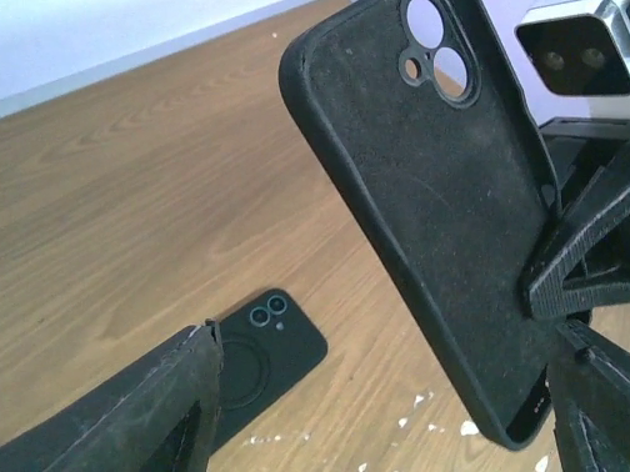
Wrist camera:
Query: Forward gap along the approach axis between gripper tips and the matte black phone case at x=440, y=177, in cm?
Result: Estimated 6.0 cm.
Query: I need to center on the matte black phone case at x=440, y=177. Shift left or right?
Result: The answer is right.
